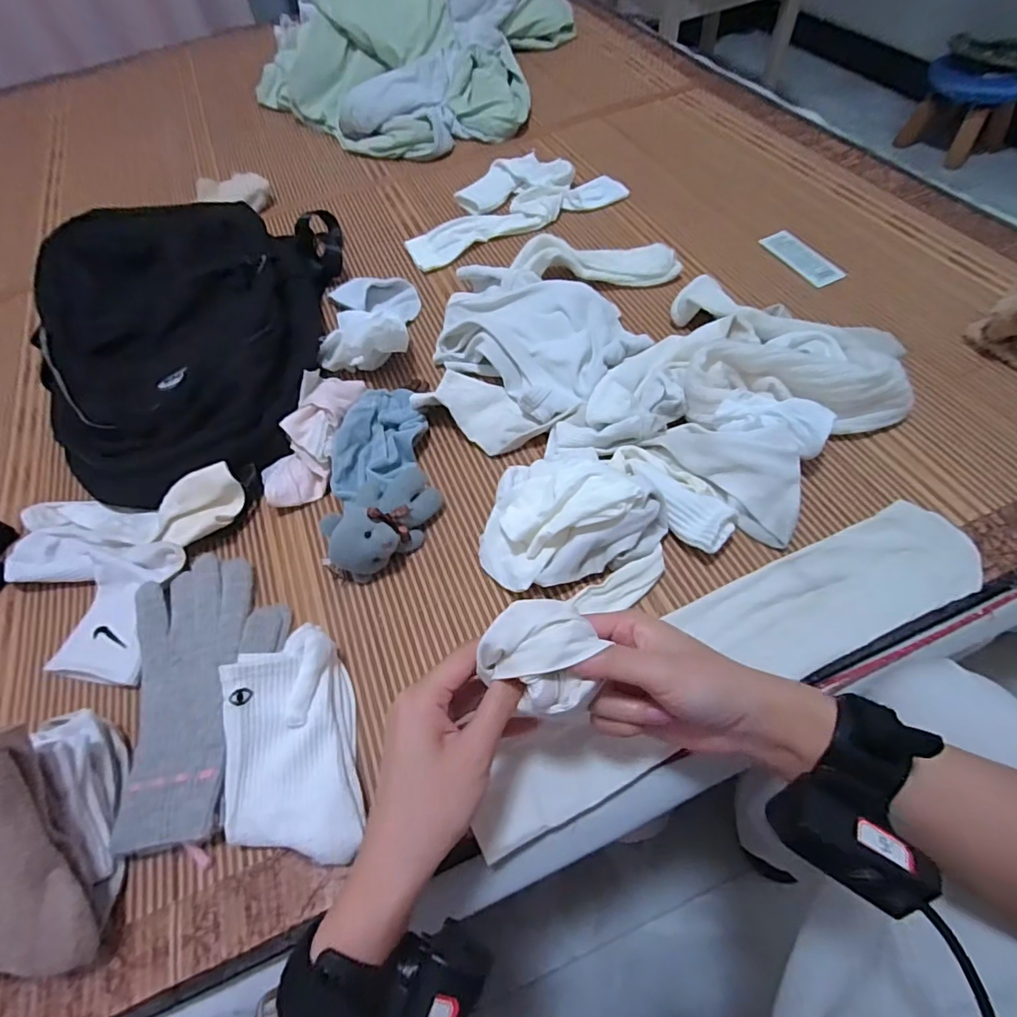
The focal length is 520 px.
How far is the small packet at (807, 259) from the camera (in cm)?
63.8
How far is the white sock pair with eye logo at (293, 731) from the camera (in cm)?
35.8
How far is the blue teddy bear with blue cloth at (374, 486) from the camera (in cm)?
49.4
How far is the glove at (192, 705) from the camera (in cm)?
40.6
